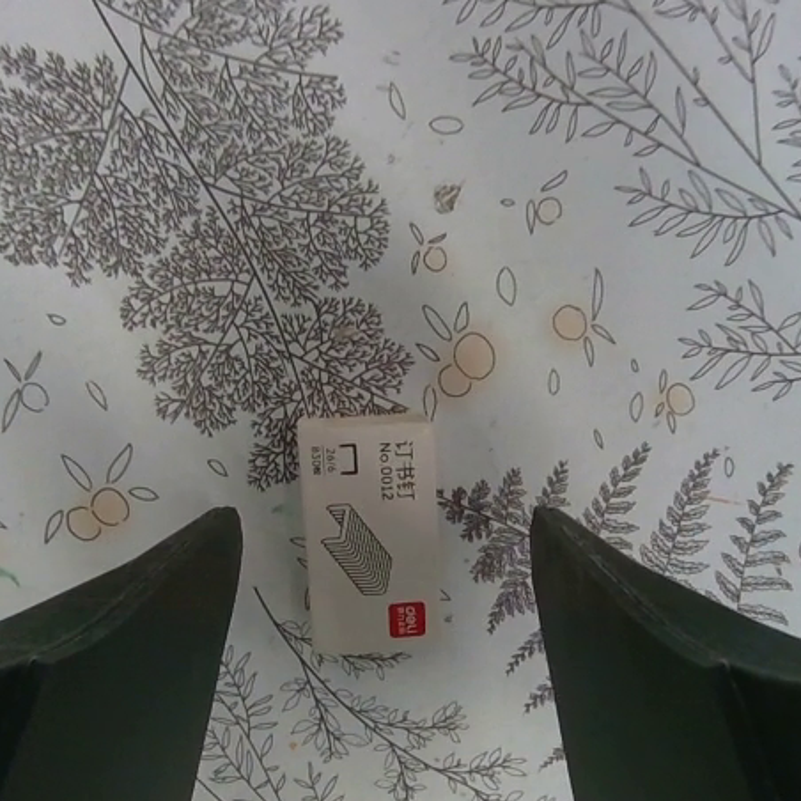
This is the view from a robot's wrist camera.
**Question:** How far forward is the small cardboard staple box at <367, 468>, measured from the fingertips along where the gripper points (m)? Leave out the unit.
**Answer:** 0.012

